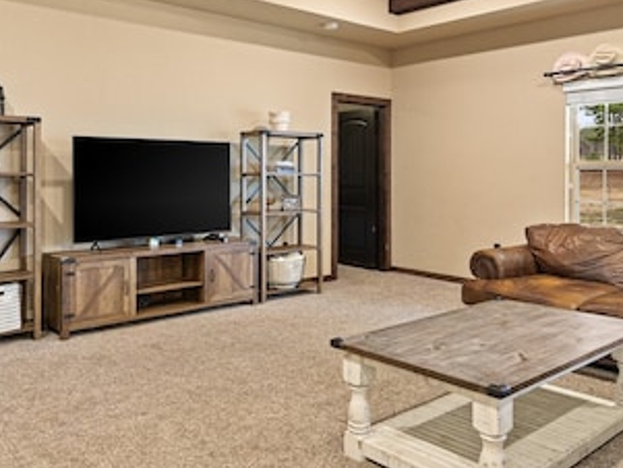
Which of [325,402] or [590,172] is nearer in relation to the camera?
[325,402]

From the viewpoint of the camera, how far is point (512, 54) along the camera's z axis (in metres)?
5.81

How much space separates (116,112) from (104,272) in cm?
137

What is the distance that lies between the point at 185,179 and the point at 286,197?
1.28 meters

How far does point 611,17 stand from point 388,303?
3206mm

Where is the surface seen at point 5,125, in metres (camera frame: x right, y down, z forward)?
(-2.27, -0.81, 4.26)

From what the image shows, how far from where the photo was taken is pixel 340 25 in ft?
19.0

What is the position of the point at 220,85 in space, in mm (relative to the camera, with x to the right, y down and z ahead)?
(-872, -1415, 5495)

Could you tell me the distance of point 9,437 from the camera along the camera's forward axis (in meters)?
2.72

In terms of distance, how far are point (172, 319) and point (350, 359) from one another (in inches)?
104

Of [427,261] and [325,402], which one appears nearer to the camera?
[325,402]

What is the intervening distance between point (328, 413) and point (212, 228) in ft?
8.44

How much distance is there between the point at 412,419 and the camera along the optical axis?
2773mm

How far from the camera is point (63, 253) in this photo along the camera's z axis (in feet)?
14.6

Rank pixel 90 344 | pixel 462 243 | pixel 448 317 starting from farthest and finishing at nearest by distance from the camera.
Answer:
pixel 462 243 → pixel 90 344 → pixel 448 317

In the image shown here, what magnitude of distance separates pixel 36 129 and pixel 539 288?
368 cm

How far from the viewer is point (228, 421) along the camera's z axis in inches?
116

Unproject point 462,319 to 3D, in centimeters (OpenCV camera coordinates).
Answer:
(73, 41, 297)

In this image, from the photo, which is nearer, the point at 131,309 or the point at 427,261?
the point at 131,309

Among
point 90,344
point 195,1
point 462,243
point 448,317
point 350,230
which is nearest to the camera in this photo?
point 448,317

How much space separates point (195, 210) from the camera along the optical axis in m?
5.11

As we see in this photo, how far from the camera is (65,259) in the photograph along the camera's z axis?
13.9 feet

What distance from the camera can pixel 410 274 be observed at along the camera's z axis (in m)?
6.93
